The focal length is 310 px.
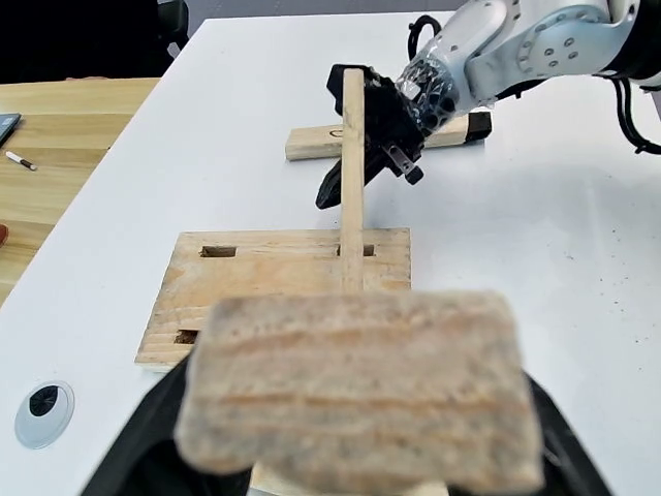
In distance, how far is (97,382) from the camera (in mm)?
294

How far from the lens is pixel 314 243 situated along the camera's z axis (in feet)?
0.973

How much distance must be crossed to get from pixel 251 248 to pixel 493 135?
0.303 meters

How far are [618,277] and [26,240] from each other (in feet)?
2.173

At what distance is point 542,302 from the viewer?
27.4 cm

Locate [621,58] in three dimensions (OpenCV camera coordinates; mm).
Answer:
(200, -152, 217)

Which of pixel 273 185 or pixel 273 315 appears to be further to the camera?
pixel 273 185

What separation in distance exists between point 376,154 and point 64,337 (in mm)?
358

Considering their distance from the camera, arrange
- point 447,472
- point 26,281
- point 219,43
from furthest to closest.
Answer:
point 219,43 → point 26,281 → point 447,472

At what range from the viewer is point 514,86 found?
24.5 cm

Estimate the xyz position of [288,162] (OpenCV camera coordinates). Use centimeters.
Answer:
(-6.4, -13.4, 38.4)

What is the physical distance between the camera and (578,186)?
12.63 inches

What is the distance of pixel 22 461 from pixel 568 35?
1.814 ft

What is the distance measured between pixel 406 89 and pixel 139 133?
0.384 meters

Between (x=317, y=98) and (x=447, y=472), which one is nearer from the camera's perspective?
(x=447, y=472)

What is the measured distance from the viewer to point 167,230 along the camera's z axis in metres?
0.360

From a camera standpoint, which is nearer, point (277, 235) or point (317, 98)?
point (277, 235)

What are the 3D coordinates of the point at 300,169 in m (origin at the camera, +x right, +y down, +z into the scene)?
(-0.049, -0.123, 0.377)

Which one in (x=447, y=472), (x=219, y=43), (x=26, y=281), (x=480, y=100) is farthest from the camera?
(x=219, y=43)

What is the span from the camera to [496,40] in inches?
8.80

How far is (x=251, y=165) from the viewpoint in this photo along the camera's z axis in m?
0.389

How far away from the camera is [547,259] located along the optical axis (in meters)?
0.290
